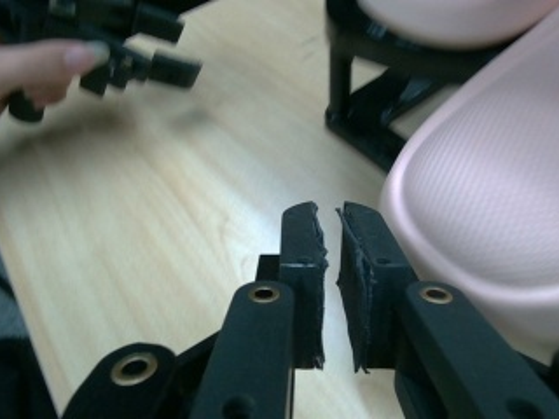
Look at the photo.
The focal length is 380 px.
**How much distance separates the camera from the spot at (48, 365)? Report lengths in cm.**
The depth is 22.0 cm.

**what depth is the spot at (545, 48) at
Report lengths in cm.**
The depth is 15.0 cm.

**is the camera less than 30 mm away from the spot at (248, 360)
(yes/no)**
No

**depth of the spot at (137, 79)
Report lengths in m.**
Close to 0.282 m.

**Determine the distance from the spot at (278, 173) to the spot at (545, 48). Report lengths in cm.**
My estimate is 17.6 cm.

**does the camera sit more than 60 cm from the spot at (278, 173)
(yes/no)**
No

